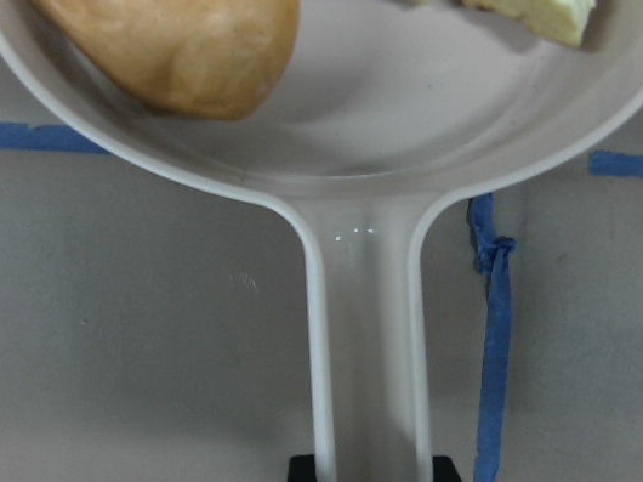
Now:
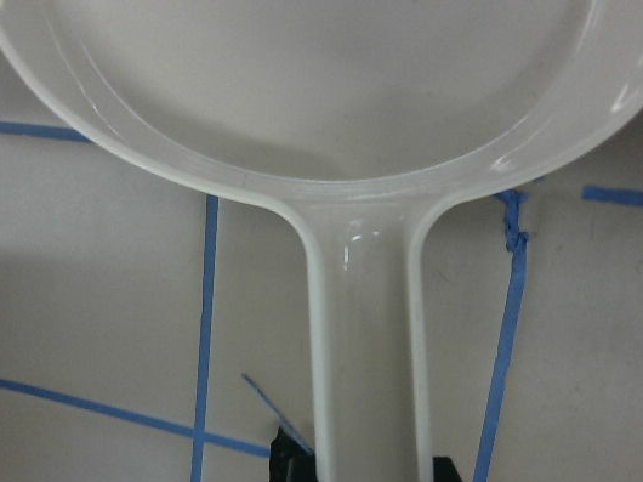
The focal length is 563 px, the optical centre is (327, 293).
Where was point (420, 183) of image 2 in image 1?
moved
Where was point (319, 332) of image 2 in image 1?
moved
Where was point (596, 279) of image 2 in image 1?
[624, 306]
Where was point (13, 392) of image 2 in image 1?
out of view
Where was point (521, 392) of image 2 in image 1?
out of view
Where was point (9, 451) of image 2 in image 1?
out of view
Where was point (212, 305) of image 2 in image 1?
out of view
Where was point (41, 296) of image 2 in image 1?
out of view
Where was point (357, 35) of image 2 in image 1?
out of view
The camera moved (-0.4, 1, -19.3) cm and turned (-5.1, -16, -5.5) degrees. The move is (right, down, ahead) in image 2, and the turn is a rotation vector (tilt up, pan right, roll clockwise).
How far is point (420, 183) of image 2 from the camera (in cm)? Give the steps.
In image 1: it moved, so can't triangulate
Estimated depth ≈ 16.4 cm
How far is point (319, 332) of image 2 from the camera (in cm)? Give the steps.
In image 1: it moved, so can't triangulate
Estimated depth ≈ 14.6 cm
